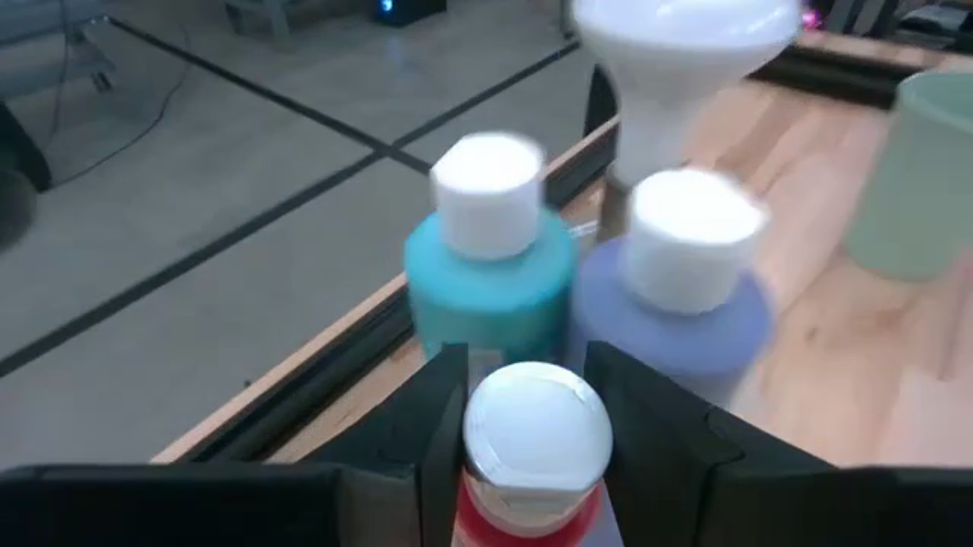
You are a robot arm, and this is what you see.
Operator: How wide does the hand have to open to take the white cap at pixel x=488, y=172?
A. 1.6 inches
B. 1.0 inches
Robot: B. 1.0 inches
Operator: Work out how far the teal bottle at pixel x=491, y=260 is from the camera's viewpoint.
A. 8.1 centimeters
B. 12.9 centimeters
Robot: B. 12.9 centimeters
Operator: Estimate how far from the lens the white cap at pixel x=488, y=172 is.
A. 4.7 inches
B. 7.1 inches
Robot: A. 4.7 inches
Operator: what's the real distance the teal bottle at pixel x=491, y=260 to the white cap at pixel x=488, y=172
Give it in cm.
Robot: 2.3 centimeters
